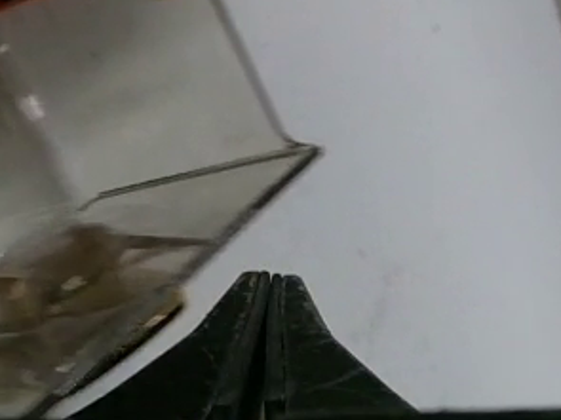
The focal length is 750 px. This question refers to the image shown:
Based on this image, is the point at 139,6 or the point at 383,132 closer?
the point at 139,6

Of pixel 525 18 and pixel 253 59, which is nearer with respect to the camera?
pixel 253 59

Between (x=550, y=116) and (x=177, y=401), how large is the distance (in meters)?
0.380

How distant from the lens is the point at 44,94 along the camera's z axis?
0.171m

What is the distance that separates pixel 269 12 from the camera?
0.238 meters

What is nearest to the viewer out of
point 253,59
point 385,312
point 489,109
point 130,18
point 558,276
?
point 130,18

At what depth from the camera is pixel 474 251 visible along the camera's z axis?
1.062 ft

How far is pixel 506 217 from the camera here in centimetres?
35.3

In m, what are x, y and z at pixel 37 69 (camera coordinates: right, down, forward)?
(-0.056, -0.032, 0.170)

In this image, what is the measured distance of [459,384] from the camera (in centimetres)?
29.7

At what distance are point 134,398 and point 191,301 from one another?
0.369 feet

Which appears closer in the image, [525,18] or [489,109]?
[489,109]

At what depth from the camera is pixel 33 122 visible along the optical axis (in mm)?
168

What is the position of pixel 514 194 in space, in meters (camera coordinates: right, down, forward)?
(0.115, -0.007, 0.365)

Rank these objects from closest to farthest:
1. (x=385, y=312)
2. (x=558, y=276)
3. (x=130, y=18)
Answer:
(x=130, y=18)
(x=385, y=312)
(x=558, y=276)

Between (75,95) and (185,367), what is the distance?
102 mm

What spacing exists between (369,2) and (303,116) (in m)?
0.070

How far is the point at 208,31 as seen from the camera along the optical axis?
0.216 m

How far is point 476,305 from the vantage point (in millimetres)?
318

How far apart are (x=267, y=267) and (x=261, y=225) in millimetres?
12

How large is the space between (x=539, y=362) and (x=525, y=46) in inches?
6.68

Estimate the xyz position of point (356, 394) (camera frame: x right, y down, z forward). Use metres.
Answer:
(0.009, 0.021, 0.084)

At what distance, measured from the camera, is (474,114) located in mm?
343
